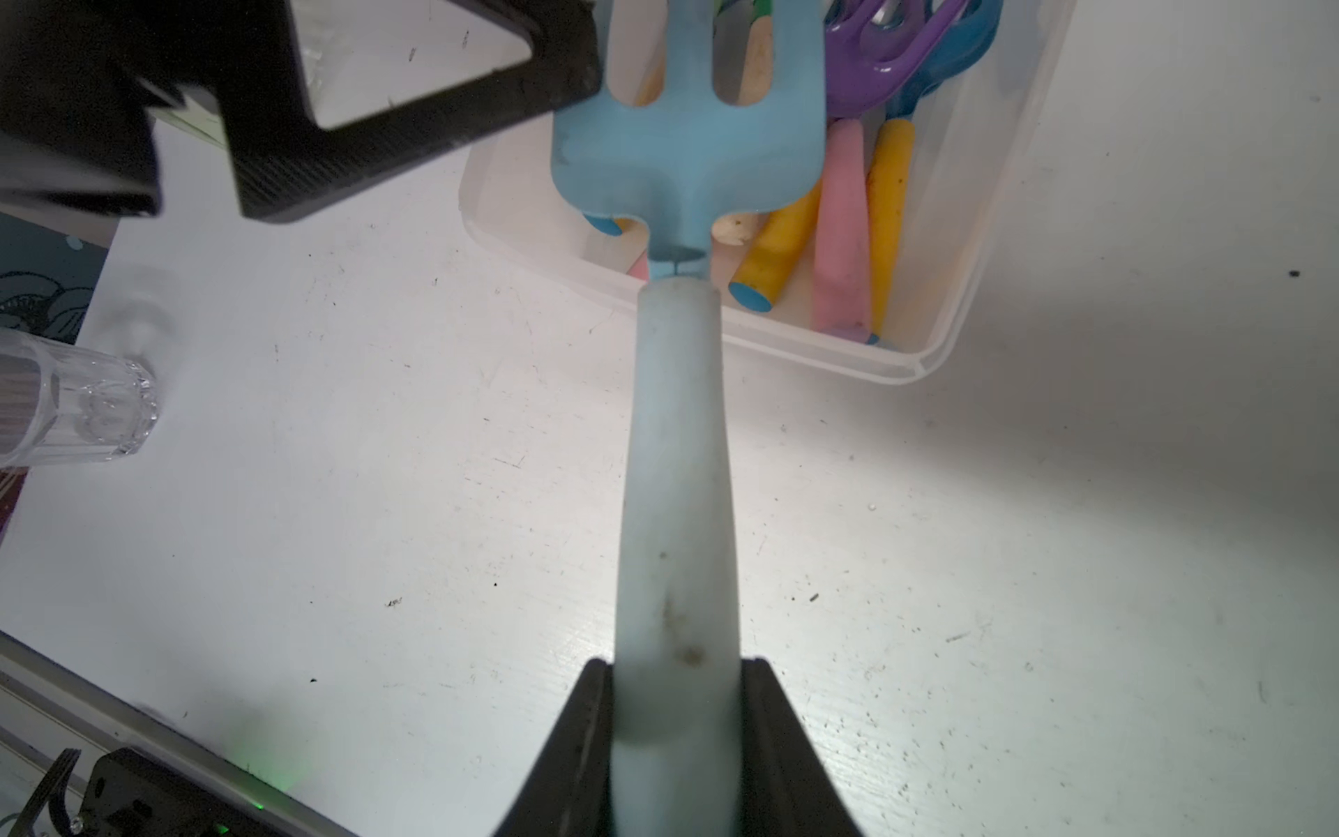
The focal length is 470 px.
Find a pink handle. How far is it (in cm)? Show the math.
Pixel: (844, 213)
Opposite edges: (816, 230), (868, 230)
Size in the image = 868 - 816 = 52 px
True size ≈ 2.3 cm
Depth = focal length * true size / size in the image = 470 * 2.3 / 52 = 20.8 cm
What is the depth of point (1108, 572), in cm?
21.8
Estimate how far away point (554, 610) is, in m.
0.257
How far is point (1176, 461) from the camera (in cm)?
21.9
